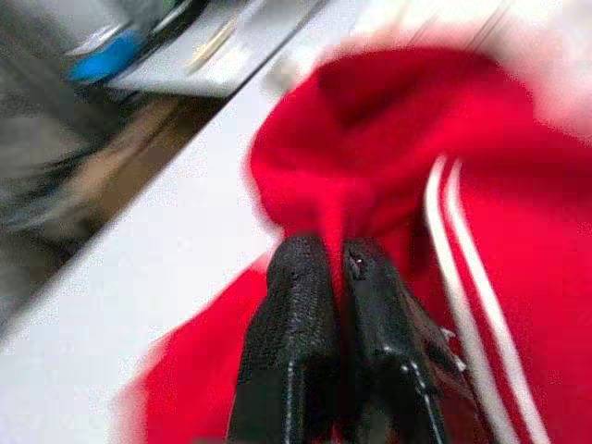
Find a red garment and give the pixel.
(443, 166)

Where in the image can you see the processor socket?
no processor socket in this image

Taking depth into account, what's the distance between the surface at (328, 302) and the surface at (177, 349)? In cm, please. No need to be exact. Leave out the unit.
20

